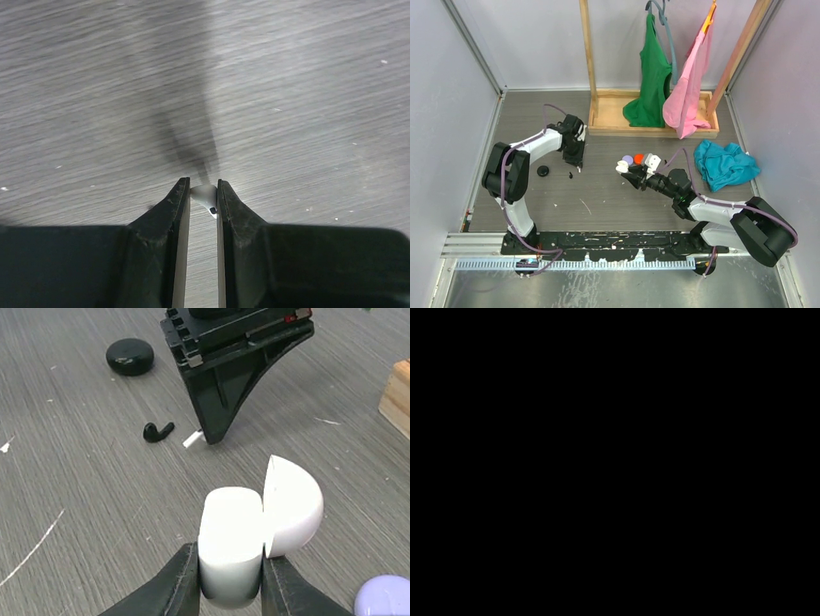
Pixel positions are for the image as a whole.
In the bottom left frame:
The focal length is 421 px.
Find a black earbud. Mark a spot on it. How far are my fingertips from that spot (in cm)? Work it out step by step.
Where the fingertips would meet: at (230, 554), depth ≈ 14.9 cm
Black earbud: at (157, 432), depth ≈ 37.1 cm
Forward = object depth − fingertip depth = 37.1 − 14.9 = 22.2 cm
Right of the fingertips ≈ -6.8 cm
Down from the fingertips ≈ -8.1 cm
Distance = √(forward² + right² + down²) = √(22.2² + (-6.8)² + (-8.1)²) = 24.6 cm
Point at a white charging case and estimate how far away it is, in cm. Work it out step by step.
Pixel: (231, 537)
Edge pixels: (200, 578), (303, 469)
Size in pixels = √((303 − 200)² + (578 − 469)²) = 150 px
Real size ≈ 4.9 cm
Depth = focal length × real size ÷ size in pixels = 421 × 4.9 ÷ 150 = 13.8 cm
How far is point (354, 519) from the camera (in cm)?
32.6
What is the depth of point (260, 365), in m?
0.31
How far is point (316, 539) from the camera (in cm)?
31.3
